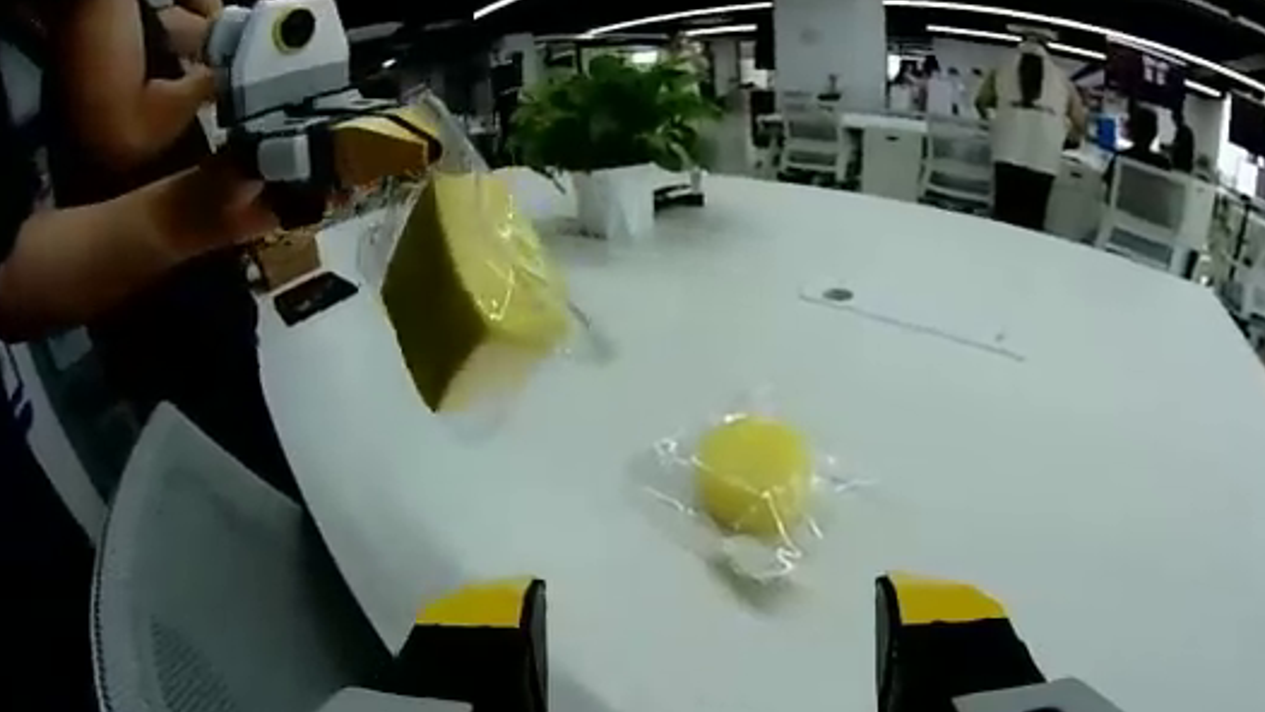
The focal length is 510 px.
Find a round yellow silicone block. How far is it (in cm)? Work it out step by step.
Location: (749, 463)
Opposite edges: (696, 477), (811, 477)
Size in the image = 811 - 696 = 115 px
Physical size ≈ 7.4 cm
Distance = focal length × physical size / size in the image = 510 × 7.4 / 115 = 32.8 cm
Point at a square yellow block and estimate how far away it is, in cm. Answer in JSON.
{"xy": [472, 282], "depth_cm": 15.6}
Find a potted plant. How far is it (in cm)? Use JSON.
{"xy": [621, 121], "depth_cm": 74.4}
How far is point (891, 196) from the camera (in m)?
2.994
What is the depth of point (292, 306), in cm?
73.1
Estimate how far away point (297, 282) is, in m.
0.866
